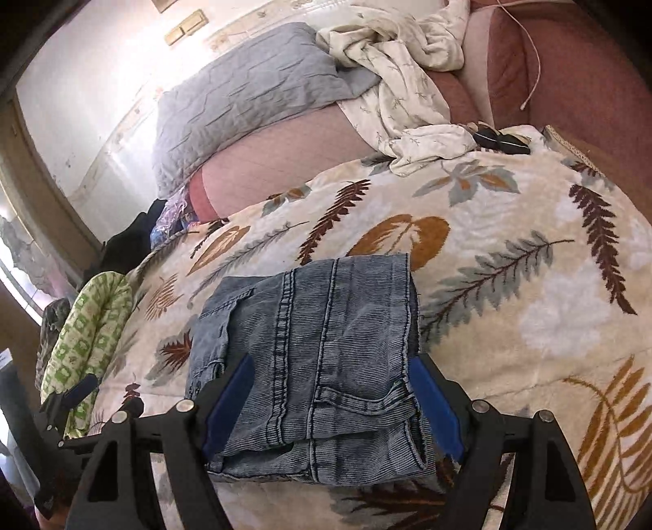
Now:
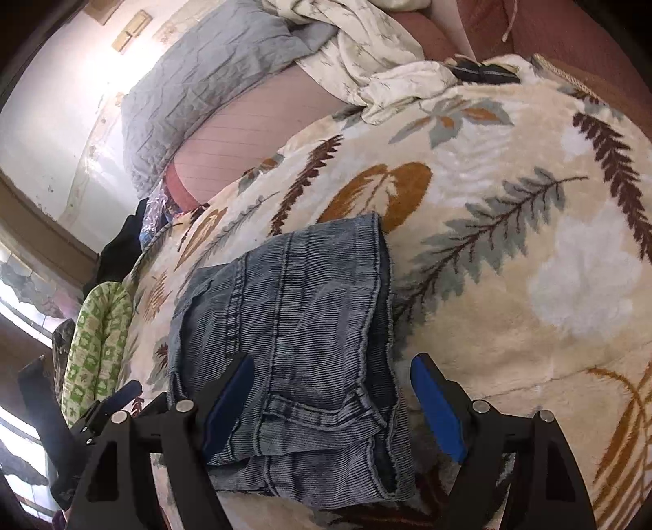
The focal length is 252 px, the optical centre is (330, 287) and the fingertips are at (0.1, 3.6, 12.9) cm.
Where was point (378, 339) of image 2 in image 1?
[411, 348]
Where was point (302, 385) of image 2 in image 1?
[348, 380]
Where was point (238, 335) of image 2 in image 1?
[288, 337]
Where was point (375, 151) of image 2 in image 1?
[402, 201]
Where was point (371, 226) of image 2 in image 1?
[404, 264]
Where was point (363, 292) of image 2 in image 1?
[400, 312]
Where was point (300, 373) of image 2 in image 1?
[345, 371]
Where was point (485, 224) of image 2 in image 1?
[489, 272]
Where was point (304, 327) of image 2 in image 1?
[350, 335]
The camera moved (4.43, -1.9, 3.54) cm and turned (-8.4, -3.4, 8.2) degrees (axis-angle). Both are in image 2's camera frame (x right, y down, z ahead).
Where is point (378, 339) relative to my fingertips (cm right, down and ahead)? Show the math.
In image 1: (411, 348)
Lens distortion: too large to triangulate
Estimated depth ≈ 12.8 cm
Right of the camera = (x − centre x) × depth / focal length = (378 − 330) × 12.8 / 252 = 2.4 cm
Down from the camera = (y − centre y) × depth / focal length = (339 − 287) × 12.8 / 252 = 2.6 cm
From the fingertips = (right, down, depth) − fingertips = (2.4, 2.6, 12.8) − (0.1, 3.6, 12.9) = (2.3, -1.0, -0.1) cm
Is that point where the fingertips would close? maybe
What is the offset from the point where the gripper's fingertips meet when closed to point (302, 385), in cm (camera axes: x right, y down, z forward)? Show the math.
In image 1: (348, 380)
Lens distortion: small
Without the rotation = (348, 380) rotated by (8.4, 3.4, -8.2) degrees = (372, 336)
Shift in x = 372 − 302 = 70 px
Pixels from centre = 372 − 330 = 42 px
Depth = (focal length × move right − pixels from centre × move ahead) / shift = (252 × 4.43 − 42 × 3.54) / 70 = (1116.36 − 148.68) / 70 = 967.68 / 70 = 13.8 cm
Right of the camera ≈ -1.6 cm
Down from the camera ≈ 5.7 cm
From the fingertips = (right, down, depth) − fingertips = (-1.6, 5.7, 13.8) − (0.1, 3.6, 12.9) = (-1.7, 2.1, 0.9) cm
Is that point where the fingertips would close? no
